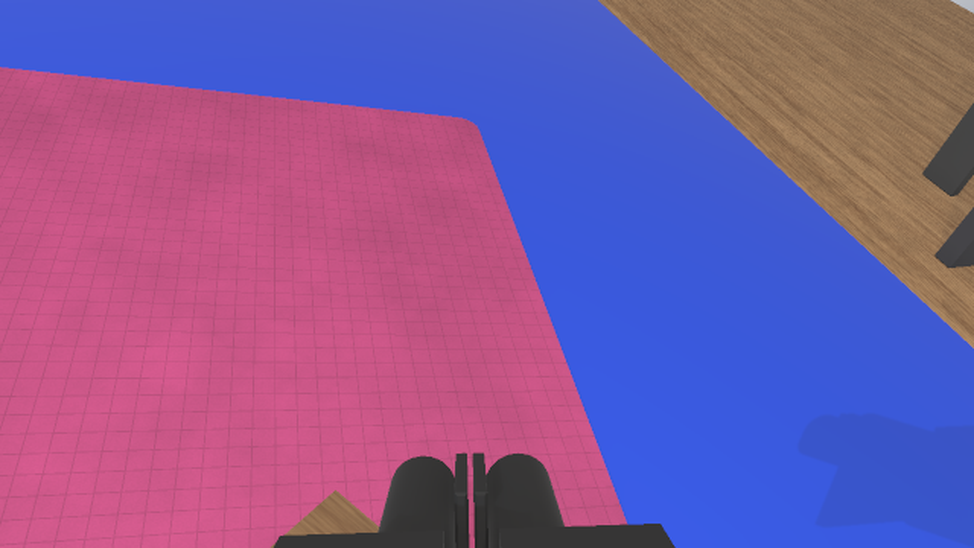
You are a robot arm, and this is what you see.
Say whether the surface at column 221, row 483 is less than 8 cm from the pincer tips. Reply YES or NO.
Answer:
NO
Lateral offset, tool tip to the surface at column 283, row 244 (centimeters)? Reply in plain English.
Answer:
Around 10.3 cm to the left.
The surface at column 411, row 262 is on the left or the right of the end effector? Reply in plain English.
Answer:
My answer: left.
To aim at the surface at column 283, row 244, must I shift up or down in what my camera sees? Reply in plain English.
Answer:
In the picture, up.
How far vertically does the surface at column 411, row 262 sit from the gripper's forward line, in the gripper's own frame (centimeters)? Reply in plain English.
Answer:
2.7 cm up in the tool frame.
